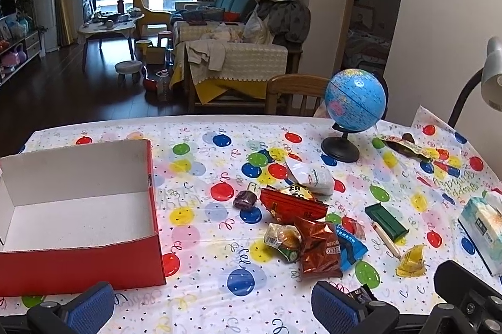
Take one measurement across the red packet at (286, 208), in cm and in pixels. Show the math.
True span ≈ 10.1 cm
Edge pixels: (261, 202), (323, 217)
Span in pixels = √((323 - 261)² + (217 - 202)²) = 64 px
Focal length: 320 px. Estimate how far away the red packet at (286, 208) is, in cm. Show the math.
Distance = focal length × true span / span in pixels = 320 × 10.1 / 64 = 50.5 cm
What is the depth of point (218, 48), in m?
1.91
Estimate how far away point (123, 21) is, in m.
3.19
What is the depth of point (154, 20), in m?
3.93
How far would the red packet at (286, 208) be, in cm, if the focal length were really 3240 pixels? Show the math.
Distance = focal length × true span / span in pixels = 3240 × 10.1 / 64 = 511.3 cm
